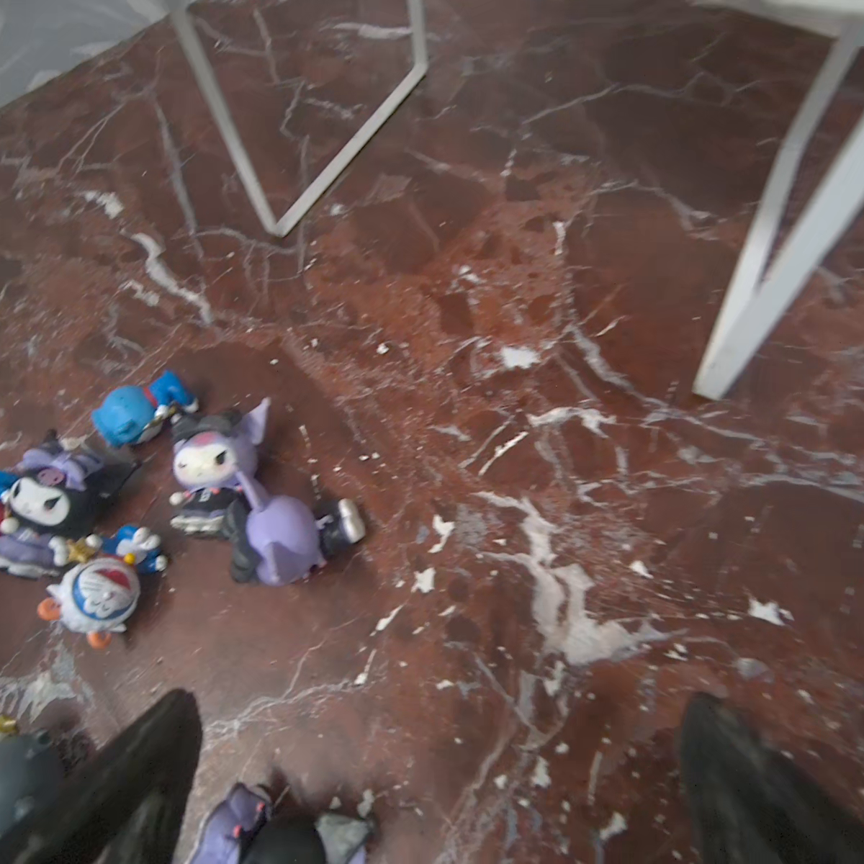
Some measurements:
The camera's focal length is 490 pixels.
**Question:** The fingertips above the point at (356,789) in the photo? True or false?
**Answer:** True.

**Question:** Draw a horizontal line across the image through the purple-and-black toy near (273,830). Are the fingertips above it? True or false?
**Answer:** True.

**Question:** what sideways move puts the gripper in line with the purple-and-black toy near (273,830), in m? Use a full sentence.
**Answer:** To line the gripper up with the purple-and-black toy near (273,830), it needs to move 0.05 metres left.

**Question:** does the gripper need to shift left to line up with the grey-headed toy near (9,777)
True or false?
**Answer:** True.

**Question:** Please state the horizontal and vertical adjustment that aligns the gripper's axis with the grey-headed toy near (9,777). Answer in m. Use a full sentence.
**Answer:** Aligning the claw with the grey-headed toy near (9,777) in the tool frame takes 0.16 metres left and 0.10 metres down.

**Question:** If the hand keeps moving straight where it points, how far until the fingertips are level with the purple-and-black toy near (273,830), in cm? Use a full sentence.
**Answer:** The approach depth from the fingertips to the purple-and-black toy near (273,830) is about 3 centimetres.

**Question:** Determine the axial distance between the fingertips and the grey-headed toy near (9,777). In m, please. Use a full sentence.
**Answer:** Measured along the approach axis, the fingertips are short of the grey-headed toy near (9,777) by 0.05 metres.

